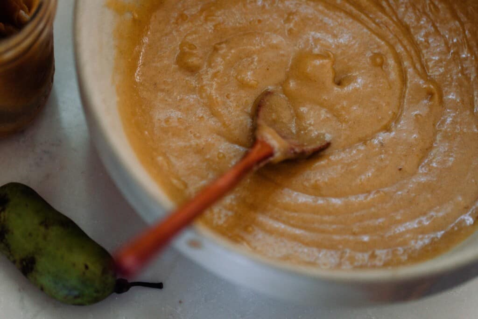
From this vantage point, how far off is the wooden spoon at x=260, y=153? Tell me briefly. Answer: The wooden spoon at x=260, y=153 is at a depth of 24.4 in.
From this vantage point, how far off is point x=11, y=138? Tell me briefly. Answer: Point x=11, y=138 is at a depth of 28.3 in.
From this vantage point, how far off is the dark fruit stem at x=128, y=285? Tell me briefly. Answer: The dark fruit stem at x=128, y=285 is at a depth of 25.4 in.
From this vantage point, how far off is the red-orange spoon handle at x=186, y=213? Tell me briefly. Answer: The red-orange spoon handle at x=186, y=213 is at a depth of 21.3 in.
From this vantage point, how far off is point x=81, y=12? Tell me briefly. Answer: Point x=81, y=12 is at a depth of 25.0 in.
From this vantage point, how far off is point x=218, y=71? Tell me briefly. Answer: Point x=218, y=71 is at a depth of 27.9 in.
